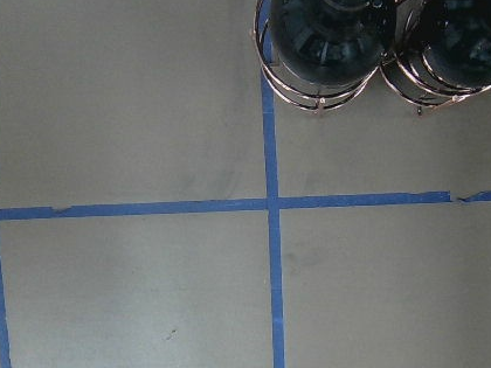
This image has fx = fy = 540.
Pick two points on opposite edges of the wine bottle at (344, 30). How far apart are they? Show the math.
Actual size ≈ 6.8 cm
Edges: (270, 30), (394, 30)
Size in pixels = 394 - 270 = 124 px
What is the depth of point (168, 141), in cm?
45.8
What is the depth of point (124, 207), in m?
0.47
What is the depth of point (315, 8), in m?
0.26
